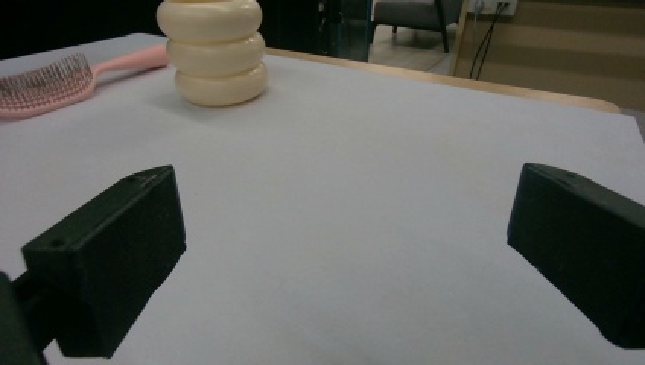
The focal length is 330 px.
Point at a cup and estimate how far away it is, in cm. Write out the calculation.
Location: (213, 49)
Endpoints: (166, 53), (263, 53)
Size in pixels = 263 - 166 = 97 px
True size ≈ 9.8 cm
Depth = focal length · true size / size in pixels = 330 · 9.8 / 97 = 33.3 cm
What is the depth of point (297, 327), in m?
0.15
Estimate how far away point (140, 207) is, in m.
0.07
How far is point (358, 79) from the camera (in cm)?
42.8
